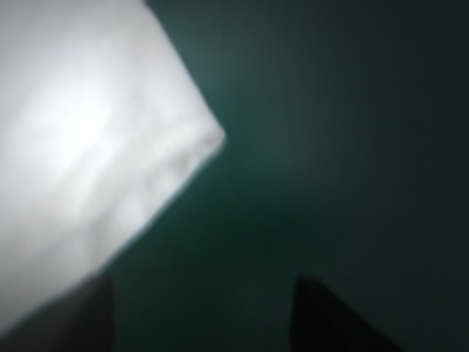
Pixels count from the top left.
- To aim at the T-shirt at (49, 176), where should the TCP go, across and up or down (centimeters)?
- Left by 5.2 cm, then up by 2.6 cm.
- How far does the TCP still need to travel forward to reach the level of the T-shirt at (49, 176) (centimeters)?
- 3.7 cm.
